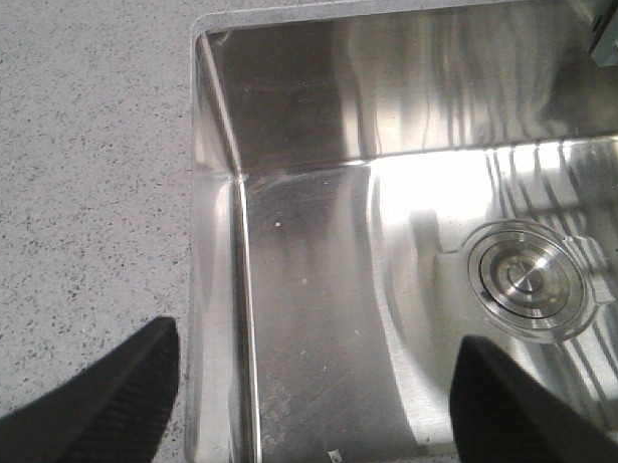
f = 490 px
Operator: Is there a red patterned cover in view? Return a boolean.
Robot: False
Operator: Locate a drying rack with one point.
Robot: No drying rack in this image.
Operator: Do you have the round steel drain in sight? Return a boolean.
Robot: True
